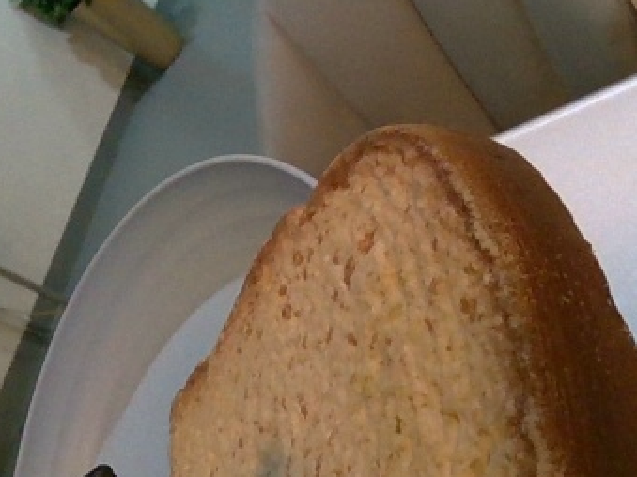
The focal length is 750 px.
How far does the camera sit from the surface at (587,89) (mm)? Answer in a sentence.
Relative to the camera, the surface at (587,89) sits at a depth of 750 mm.
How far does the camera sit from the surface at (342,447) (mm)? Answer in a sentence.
Relative to the camera, the surface at (342,447) sits at a depth of 103 mm.
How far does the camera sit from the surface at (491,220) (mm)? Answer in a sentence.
Relative to the camera, the surface at (491,220) sits at a depth of 81 mm.
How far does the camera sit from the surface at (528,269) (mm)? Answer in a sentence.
Relative to the camera, the surface at (528,269) sits at a depth of 75 mm.
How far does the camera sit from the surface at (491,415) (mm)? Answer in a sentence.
Relative to the camera, the surface at (491,415) sits at a depth of 72 mm.
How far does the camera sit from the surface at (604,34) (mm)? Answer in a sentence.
Relative to the camera, the surface at (604,34) sits at a depth of 683 mm.
